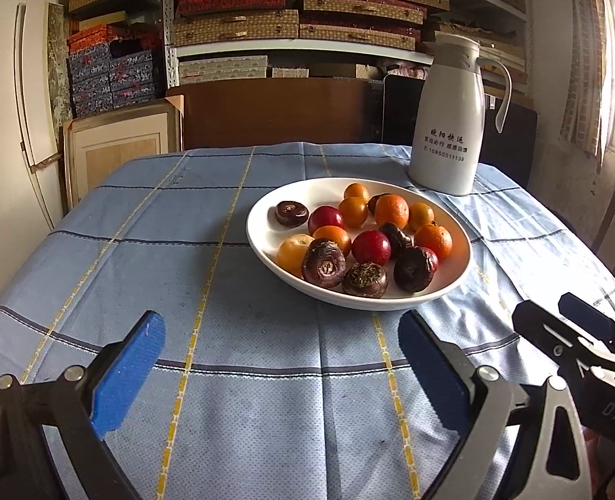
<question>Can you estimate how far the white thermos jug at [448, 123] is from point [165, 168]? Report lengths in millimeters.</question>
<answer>~562 mm</answer>
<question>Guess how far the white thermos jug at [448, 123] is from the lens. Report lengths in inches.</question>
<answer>~16.6 in</answer>
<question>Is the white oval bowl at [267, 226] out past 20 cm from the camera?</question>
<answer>Yep</answer>
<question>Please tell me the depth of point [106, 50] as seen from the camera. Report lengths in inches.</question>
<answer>~34.0 in</answer>
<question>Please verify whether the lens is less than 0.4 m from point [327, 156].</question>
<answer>Nope</answer>
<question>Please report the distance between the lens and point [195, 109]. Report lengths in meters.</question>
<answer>~1.059 m</answer>
